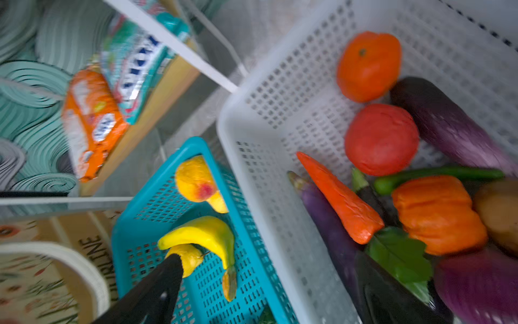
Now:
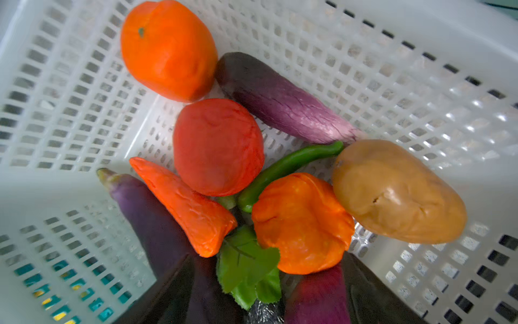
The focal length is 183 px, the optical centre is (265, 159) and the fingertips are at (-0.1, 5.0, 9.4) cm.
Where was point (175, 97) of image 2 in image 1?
[354, 97]
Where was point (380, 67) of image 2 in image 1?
out of view
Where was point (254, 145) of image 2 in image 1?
[414, 147]
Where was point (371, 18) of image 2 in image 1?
out of view
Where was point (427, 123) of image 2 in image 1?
out of view
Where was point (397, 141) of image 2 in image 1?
out of view
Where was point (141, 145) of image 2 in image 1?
[302, 120]
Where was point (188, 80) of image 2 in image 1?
[376, 88]
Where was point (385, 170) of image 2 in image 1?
out of view
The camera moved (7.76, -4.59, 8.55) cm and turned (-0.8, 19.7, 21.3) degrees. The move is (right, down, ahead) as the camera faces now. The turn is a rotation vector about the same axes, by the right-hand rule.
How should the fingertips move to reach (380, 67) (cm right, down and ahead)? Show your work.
Match in image 1: out of view, so can't triangulate
Depth ~ 10.4 cm
Right of the camera ~ 6.5 cm
Down from the camera ~ -4.9 cm
Offset = (right, down, depth) - fingertips = (6.5, -4.9, 10.4) - (-0.1, 5.0, 9.4) = (6.6, -9.9, 1.0) cm
Between the fingers? no
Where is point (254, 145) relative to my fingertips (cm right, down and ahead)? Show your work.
Match in image 1: (414, 147)
Lens distortion: small
Corrected for the turn = (414, 147) rotated by (0.8, -19.7, -21.3) degrees = (319, 113)
Disparity in x = 319 - 254 = 65 px
Pixels from centre = 319 - 265 = 54 px
Depth = (focal length * move right - pixels from centre * move ahead) / disparity = (183 * 7.76 - 54 * 8.55) / 65 = (1420.08 - 461.7) / 65 = 958.38 / 65 = 14.7 cm
Right of the camera = (x - centre x) * depth / focal length = (254 - 265) * 14.7 / 183 = -0.9 cm
Down from the camera = (y - centre y) * depth / focal length = (145 - 159) * 14.7 / 183 = -1.1 cm
Offset = (right, down, depth) - fingertips = (-0.9, -1.1, 14.7) - (-0.1, 5.0, 9.4) = (-0.8, -6.1, 5.3) cm
Between the fingers? no
